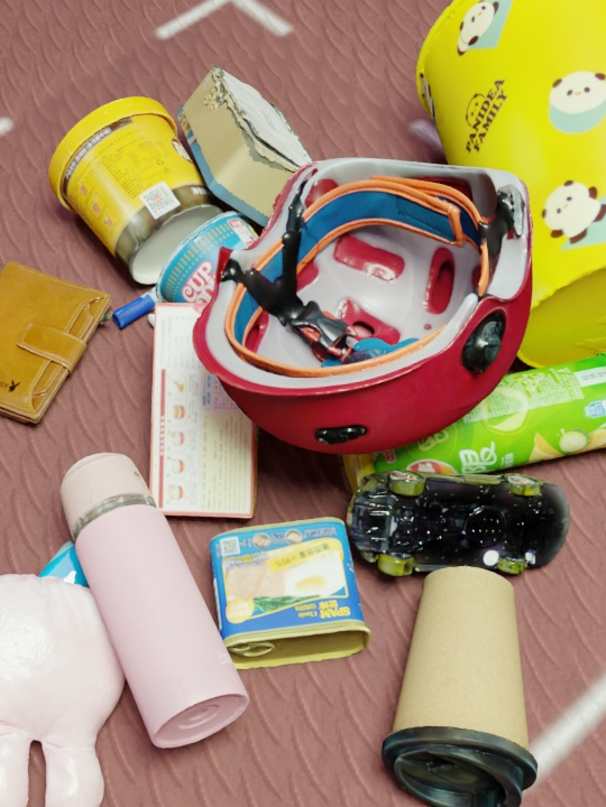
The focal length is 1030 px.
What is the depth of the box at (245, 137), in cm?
85.0
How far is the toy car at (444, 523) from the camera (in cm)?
71.4
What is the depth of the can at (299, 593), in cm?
70.6
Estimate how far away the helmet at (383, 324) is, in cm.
68.1
